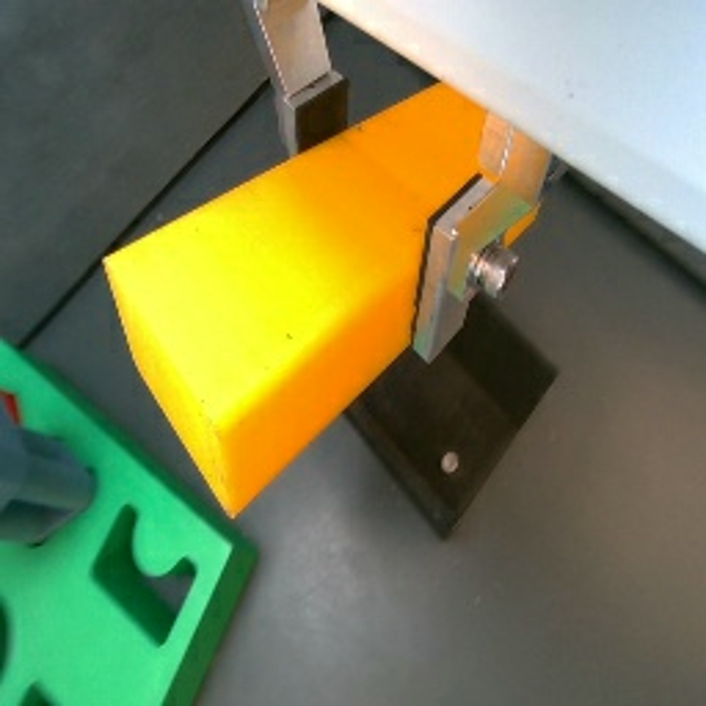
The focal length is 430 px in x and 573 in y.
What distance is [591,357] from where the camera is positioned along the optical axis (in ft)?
0.994

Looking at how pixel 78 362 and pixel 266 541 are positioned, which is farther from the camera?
pixel 78 362

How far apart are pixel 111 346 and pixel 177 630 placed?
19.8cm

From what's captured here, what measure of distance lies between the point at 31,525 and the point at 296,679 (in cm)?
17.8

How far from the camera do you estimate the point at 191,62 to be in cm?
37.7

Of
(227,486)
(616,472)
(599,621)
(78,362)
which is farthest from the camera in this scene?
(78,362)

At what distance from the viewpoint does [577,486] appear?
0.282m

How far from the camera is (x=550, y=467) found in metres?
0.288

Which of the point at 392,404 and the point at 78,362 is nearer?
the point at 392,404

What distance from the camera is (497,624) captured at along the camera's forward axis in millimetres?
268

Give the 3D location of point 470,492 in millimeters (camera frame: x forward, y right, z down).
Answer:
(284, 83, 68)

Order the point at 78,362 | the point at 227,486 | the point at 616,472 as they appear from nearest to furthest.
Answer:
the point at 227,486
the point at 616,472
the point at 78,362

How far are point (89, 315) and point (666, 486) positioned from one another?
1.474 feet

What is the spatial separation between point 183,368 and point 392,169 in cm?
8.5

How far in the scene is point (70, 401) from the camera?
29.8 centimetres

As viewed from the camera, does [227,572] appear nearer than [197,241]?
No

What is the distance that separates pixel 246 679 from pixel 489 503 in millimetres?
182

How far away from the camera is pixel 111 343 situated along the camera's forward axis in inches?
14.30

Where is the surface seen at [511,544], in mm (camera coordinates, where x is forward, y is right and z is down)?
(279, 108, 92)

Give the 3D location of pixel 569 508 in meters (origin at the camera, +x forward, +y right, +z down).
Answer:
(0.279, 0.146, 0.075)

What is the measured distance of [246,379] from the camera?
9.3cm

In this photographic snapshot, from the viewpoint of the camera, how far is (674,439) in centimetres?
28.1

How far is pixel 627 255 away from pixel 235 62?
1.149 feet
